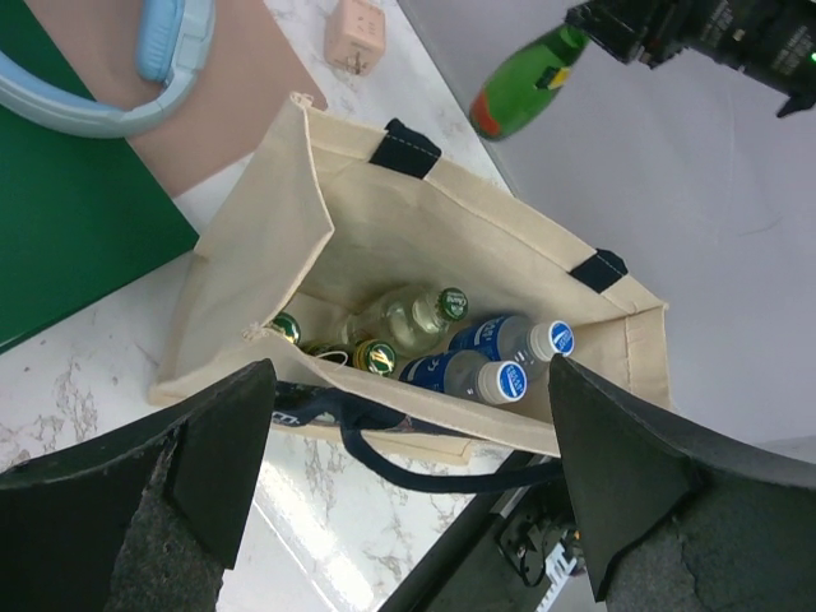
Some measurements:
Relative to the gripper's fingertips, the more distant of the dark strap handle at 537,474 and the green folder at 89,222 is the green folder.
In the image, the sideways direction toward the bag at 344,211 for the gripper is left.
